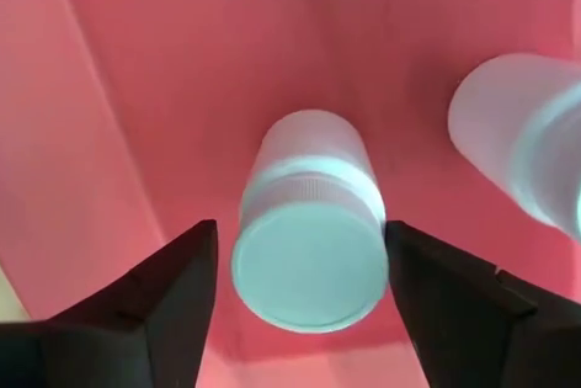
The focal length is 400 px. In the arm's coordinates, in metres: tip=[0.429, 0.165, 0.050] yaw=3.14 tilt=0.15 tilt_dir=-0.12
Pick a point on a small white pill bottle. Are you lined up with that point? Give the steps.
Small white pill bottle: at (308, 227)
Where the gripper would land: (307, 234)
Error right in the picture ≈ 0.001 m
Error up in the picture ≈ 0.013 m
Picture right, in the arm's axes = (cos(yaw), sin(yaw)) = (cos(3.14), sin(3.14)) = (-1.000, 0.002)
Picture up, in the arm's axes = (-sin(yaw), cos(yaw)) = (-0.002, -1.000)
Move = error right × picture right + error up × picture up = 0.001 × (-1.000, 0.002) + 0.013 × (-0.002, -1.000) = (-0.001, -0.013) m
New position = tip + move = (0.429, 0.165) + (-0.001, -0.013) = (0.428, 0.152) m
Distance to move = √((-0.001)² + (-0.013)²) = 0.013 m
Lined up (within 0.02 m)? 0.013 < 0.02, so yes
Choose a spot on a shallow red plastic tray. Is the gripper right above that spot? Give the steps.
Shallow red plastic tray: at (152, 56)
Where the gripper would land: (307, 234)
Error right in the picture ≈ -0.061 m
Error up in the picture ≈ 0.043 m
Picture right, in the arm's axes = (cos(yaw), sin(yaw)) = (cos(3.14), sin(3.14)) = (-1.000, 0.002)
Picture up, in the arm's axes = (-sin(yaw), cos(yaw)) = (-0.002, -1.000)
Move = error right × picture right + error up × picture up = -0.061 × (-1.000, 0.002) + 0.043 × (-0.002, -1.000) = (0.061, -0.043) m
New position = tip + move = (0.429, 0.165) + (0.061, -0.043) = (0.490, 0.122) m
Distance to move = √(0.061² + (-0.043)²) = 0.075 m
Lined up (within 0.02 m)? 0.075 ≥ 0.02, so no
